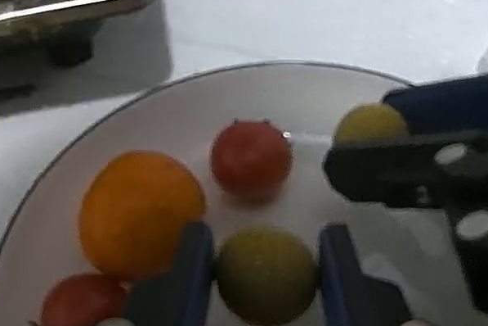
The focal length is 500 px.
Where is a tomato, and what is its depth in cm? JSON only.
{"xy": [253, 152], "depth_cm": 16.1}
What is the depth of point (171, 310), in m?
0.087
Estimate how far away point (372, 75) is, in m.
0.182
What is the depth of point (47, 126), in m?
0.210
